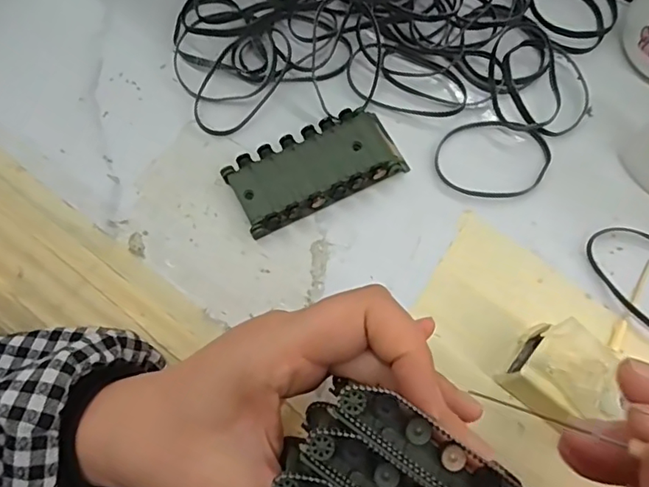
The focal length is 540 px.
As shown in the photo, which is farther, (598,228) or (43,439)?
(598,228)

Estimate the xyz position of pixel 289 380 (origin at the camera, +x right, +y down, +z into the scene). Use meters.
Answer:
(-0.012, 0.046, 0.182)

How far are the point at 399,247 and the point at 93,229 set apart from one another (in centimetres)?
16.5

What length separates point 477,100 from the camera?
32.2cm

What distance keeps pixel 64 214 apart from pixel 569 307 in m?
0.27

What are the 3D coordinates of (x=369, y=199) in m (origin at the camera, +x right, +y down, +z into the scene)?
(0.025, -0.025, 0.303)

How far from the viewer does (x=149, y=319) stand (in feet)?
0.87

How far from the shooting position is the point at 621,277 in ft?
0.97

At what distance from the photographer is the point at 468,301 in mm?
286

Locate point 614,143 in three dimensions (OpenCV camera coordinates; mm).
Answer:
(174, -60, 325)

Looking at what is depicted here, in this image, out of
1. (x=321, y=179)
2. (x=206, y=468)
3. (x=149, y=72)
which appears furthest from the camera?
(x=149, y=72)

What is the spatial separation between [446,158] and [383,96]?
0.05 metres

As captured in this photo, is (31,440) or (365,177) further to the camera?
(365,177)

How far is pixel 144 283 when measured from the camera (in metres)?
0.28

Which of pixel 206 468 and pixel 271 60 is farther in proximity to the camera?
pixel 271 60

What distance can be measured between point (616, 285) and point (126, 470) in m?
0.26

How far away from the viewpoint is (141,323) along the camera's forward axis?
0.862 feet

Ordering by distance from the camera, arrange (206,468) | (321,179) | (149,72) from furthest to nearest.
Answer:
(149,72), (321,179), (206,468)

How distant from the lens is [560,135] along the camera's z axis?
1.063 ft

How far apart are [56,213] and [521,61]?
293mm

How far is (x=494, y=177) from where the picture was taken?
31.1cm

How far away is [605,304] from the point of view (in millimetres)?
289

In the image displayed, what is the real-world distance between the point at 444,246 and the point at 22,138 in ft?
0.80
